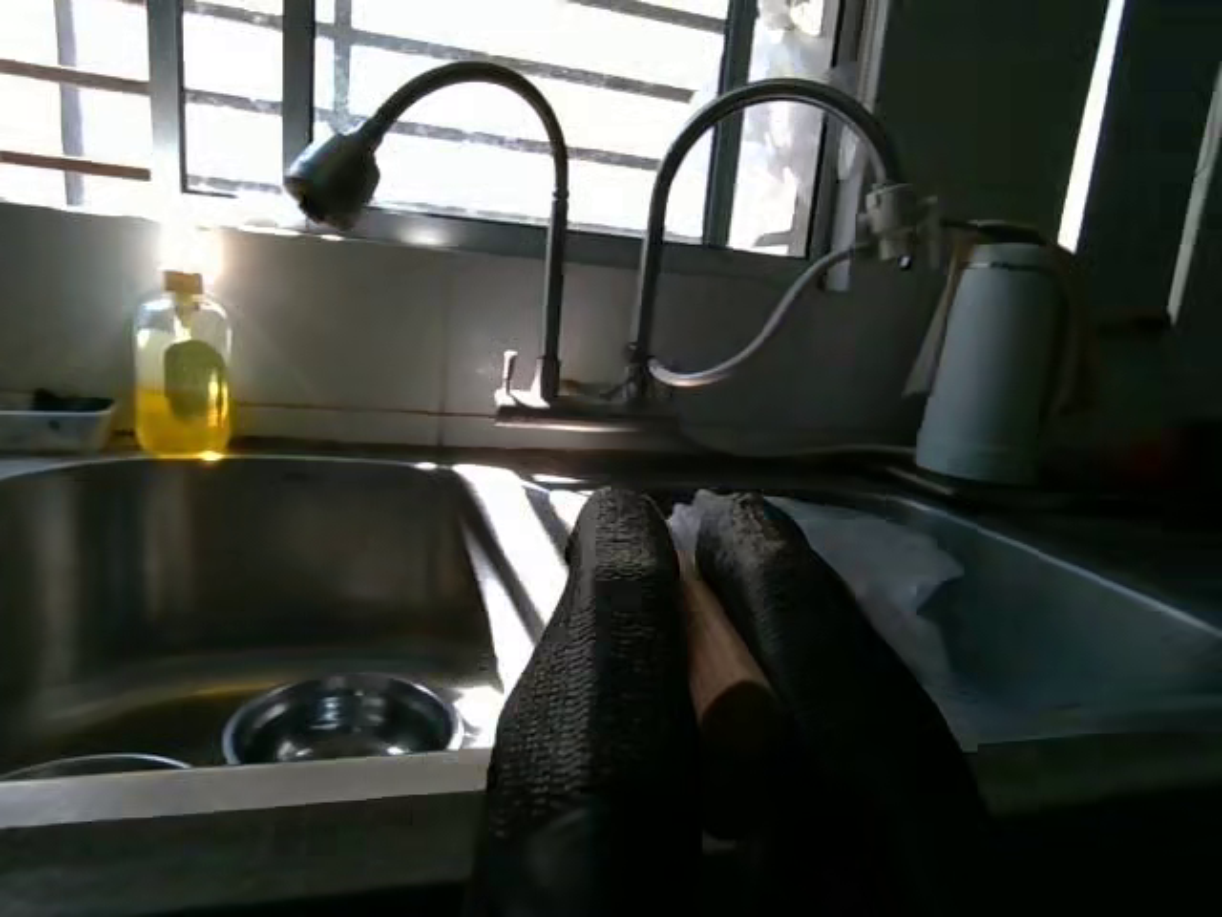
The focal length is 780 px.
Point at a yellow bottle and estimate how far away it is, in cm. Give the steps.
Position in the image: (184, 335)
Edges: (182, 274), (182, 455)
Size in pixels = 455 - 274 = 181 px
Real size: about 14.9 cm
Distance = focal length * real size / size in pixels = 780 * 14.9 / 181 = 64.2 cm
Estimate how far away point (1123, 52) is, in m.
0.897
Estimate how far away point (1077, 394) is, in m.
0.778
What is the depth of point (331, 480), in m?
0.684
